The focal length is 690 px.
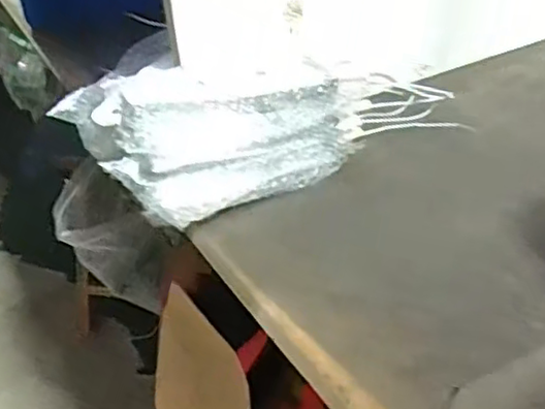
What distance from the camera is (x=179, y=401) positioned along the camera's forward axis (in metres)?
0.682

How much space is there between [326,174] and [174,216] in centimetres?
12.4

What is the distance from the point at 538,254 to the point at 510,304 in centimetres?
5.0

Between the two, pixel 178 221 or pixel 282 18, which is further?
pixel 282 18

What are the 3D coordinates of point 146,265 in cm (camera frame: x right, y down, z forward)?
(-13.1, 6.4, 71.3)

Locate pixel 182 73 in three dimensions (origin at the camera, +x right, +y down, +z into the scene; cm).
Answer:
(-6.1, -8.8, 46.6)

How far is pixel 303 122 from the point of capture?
0.464 metres

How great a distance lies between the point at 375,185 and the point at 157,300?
13.33 inches

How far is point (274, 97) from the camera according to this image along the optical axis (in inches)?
17.86

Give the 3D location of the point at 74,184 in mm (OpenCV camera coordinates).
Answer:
(-194, -20, 678)

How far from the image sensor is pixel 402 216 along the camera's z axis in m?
0.452

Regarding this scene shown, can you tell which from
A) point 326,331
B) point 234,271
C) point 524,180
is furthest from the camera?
point 524,180

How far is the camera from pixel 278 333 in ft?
1.248

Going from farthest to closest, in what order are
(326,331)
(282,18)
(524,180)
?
(282,18), (524,180), (326,331)

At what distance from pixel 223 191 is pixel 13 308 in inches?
46.24

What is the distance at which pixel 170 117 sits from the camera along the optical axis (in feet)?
1.410

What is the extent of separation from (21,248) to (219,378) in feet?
4.019

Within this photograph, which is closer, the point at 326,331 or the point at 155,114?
the point at 326,331

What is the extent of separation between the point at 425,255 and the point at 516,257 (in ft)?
0.177

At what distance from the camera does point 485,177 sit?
1.569 ft

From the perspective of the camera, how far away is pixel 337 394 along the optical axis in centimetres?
34.4

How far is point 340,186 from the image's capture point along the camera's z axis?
0.486 metres
